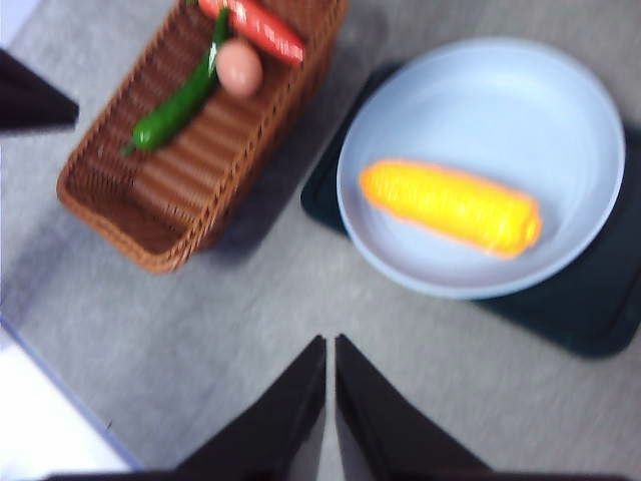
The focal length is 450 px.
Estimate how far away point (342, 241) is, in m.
0.382
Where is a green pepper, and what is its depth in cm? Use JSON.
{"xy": [174, 109], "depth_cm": 45.6}
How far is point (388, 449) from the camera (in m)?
0.069
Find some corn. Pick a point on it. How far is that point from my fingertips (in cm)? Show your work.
Where the fingertips would meet: at (332, 347), depth ≈ 12.3 cm
Corn: at (452, 206), depth ≈ 30.8 cm
Ahead = object depth − fingertip depth = 30.8 − 12.3 = 18.5 cm
Right of the fingertips ≈ 8.3 cm
Down from the fingertips ≈ -5.2 cm
Distance = √(ahead² + right² + down²) = √(18.5² + 8.3² + (-5.2)²) = 20.9 cm
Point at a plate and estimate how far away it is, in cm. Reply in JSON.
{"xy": [591, 120], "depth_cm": 31.8}
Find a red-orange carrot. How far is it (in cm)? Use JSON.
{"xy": [255, 25], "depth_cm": 43.3}
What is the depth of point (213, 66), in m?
0.453
